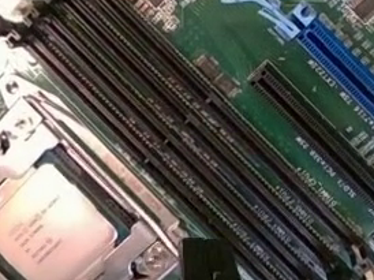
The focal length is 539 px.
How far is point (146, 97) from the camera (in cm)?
18.7
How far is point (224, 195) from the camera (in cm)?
18.5
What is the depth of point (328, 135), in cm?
17.0
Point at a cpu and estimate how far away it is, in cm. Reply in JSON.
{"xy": [45, 231], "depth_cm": 20.0}
